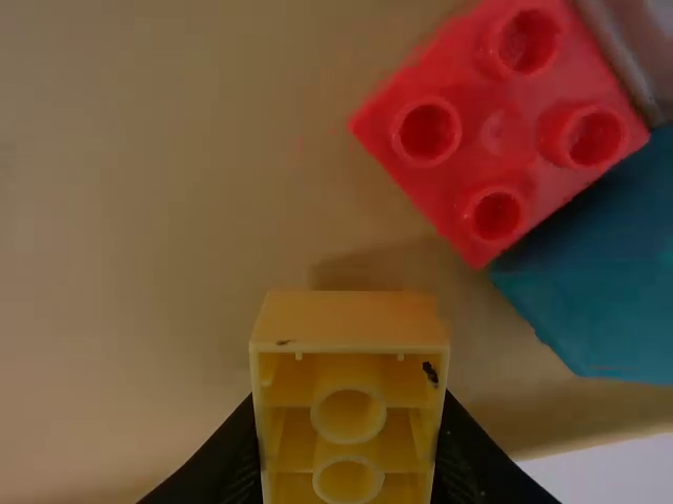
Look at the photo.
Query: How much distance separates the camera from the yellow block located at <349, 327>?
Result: 7.0cm.
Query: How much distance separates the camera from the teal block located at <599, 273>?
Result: 6.2cm.
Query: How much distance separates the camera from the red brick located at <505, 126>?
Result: 5.7cm.
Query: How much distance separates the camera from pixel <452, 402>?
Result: 7.9cm.
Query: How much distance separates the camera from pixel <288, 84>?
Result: 7.4cm.
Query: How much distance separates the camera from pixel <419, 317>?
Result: 7.4cm.
